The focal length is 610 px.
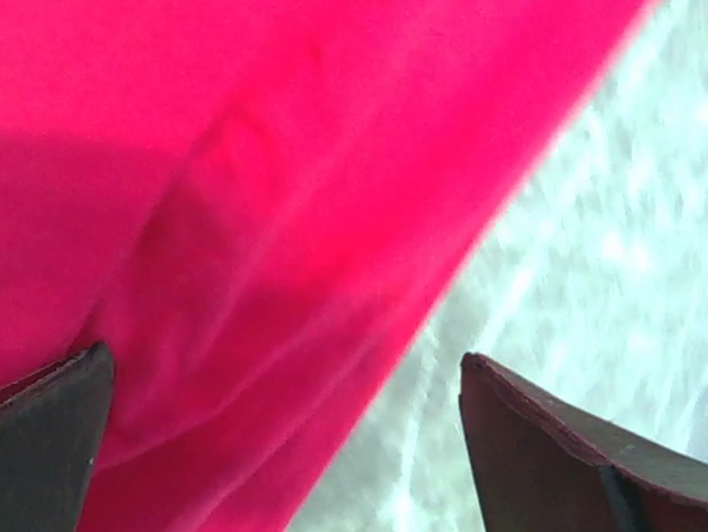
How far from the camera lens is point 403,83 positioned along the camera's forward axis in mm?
176

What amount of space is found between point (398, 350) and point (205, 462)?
7.6 cm

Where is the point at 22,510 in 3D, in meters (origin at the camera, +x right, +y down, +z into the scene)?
(-0.057, 0.042, 0.098)

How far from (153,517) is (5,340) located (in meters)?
0.064

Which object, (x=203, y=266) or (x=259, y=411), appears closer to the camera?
(x=203, y=266)

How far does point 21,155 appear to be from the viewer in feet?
0.402

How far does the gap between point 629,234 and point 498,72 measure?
0.132 meters

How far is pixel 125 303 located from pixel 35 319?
0.83 inches

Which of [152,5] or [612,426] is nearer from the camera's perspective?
[612,426]

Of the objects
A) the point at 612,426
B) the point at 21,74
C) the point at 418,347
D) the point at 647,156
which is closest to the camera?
the point at 612,426

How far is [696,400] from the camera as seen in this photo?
1.299 feet

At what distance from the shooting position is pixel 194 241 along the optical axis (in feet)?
0.494

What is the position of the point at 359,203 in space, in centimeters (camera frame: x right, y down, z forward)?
(0.1, -1.8, 17.9)

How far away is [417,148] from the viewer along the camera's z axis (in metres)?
0.187

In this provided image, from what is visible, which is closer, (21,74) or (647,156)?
(21,74)

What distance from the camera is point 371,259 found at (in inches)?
7.35

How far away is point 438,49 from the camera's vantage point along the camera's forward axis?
0.594ft

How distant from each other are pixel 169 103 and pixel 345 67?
4.9 cm

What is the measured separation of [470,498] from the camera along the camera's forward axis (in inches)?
10.48

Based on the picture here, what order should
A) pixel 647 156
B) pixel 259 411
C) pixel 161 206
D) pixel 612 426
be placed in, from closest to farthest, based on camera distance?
pixel 612 426, pixel 161 206, pixel 259 411, pixel 647 156

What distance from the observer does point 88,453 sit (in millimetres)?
128

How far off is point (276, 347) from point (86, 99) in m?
0.081

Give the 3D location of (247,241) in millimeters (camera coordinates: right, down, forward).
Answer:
(-28, -6, 157)
